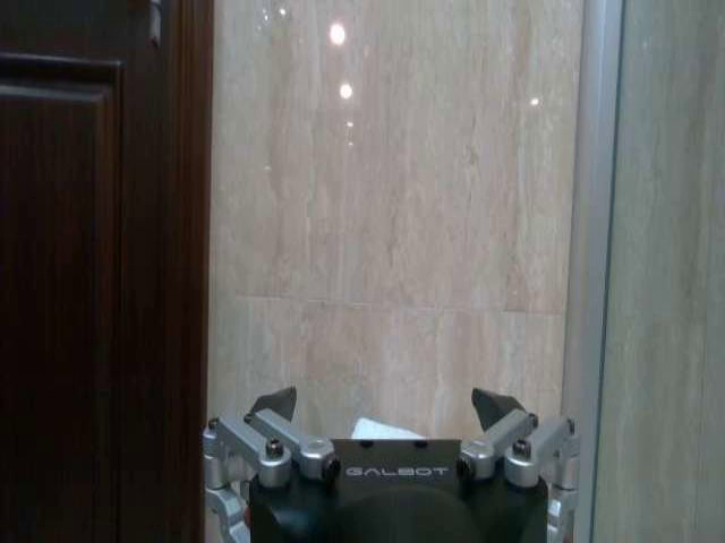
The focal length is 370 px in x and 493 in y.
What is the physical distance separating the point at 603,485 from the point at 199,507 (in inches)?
22.02

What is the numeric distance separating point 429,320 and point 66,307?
597mm

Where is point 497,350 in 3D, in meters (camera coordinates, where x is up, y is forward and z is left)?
(-0.080, 0.528, -0.188)

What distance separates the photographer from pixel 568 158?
524mm

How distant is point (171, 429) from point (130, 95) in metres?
0.406

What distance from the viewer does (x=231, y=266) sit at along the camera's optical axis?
508 mm

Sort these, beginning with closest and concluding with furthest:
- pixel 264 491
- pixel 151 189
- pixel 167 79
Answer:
1. pixel 264 491
2. pixel 167 79
3. pixel 151 189

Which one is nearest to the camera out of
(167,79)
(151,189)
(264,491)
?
(264,491)

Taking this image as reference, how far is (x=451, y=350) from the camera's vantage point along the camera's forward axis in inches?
20.66

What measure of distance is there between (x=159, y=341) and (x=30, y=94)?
14.13 inches

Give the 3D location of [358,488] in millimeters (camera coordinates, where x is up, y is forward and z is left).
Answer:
(-52, 119, 3)

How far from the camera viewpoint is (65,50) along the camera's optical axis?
1.928 ft

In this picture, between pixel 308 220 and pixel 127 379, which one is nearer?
pixel 308 220

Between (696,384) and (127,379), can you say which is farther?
(127,379)

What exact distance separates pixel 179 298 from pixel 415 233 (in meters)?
0.326

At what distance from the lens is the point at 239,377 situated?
0.513 metres

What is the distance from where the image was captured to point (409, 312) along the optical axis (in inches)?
20.49

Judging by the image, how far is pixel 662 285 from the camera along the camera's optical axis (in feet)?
1.664

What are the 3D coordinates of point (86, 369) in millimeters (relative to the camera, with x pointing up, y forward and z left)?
(-119, 613, 472)

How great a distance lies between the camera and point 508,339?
1.734 feet

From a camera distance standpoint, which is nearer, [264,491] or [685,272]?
[264,491]

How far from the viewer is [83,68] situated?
59.0cm

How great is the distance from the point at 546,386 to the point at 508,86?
0.327 meters
